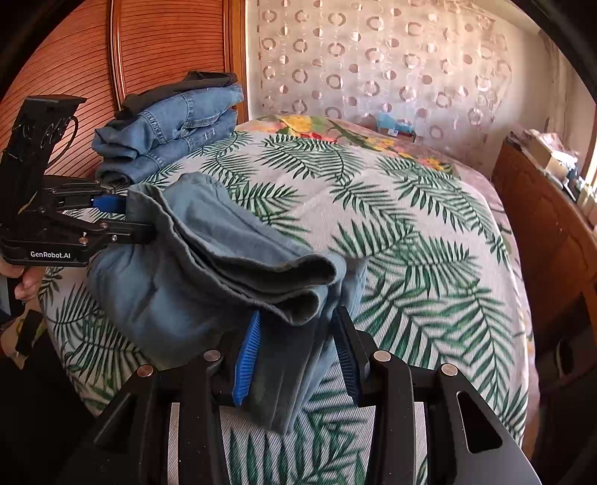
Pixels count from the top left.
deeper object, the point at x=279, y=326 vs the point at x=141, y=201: point at x=141, y=201
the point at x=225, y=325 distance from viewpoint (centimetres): 13.3
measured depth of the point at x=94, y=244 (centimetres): 12.1
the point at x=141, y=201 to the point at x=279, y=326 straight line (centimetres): 15.6
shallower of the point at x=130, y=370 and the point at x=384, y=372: point at x=384, y=372
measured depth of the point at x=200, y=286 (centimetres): 14.3
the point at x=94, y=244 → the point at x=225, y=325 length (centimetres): 11.3
